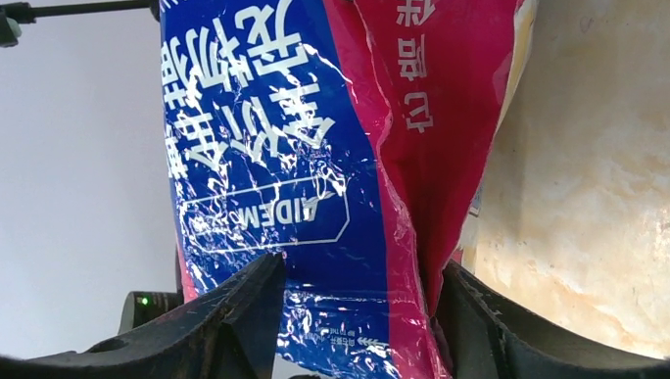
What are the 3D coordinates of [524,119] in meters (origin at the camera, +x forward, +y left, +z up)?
(0.224, -0.103, 0.038)

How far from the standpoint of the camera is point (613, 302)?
19.8cm

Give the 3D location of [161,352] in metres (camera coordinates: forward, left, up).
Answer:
(0.067, 0.027, -0.025)

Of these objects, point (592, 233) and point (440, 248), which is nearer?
point (440, 248)

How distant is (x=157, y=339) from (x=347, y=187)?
0.058 m

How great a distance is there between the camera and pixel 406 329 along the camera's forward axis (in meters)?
0.112

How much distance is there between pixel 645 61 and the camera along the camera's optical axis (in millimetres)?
157

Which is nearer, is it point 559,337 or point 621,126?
point 559,337

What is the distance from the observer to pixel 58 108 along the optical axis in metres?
0.679

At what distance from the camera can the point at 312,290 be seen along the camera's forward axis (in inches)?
5.15

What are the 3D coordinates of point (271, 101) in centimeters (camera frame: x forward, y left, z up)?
(12.4, 1.8, 2.5)

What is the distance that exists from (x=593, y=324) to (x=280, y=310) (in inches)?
6.94

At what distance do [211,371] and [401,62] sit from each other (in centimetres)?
7.7

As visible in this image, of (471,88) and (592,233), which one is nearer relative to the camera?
(471,88)

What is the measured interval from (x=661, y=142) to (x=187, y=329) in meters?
0.181

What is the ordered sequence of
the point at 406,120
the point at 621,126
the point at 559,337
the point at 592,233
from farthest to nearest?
the point at 592,233
the point at 621,126
the point at 406,120
the point at 559,337

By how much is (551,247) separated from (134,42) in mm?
693

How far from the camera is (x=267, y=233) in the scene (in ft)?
0.454

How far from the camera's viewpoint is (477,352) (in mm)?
86

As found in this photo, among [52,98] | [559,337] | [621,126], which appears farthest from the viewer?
[52,98]

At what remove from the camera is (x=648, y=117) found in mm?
160

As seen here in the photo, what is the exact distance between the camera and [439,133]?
0.103 metres

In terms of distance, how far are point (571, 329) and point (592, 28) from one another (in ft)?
0.528
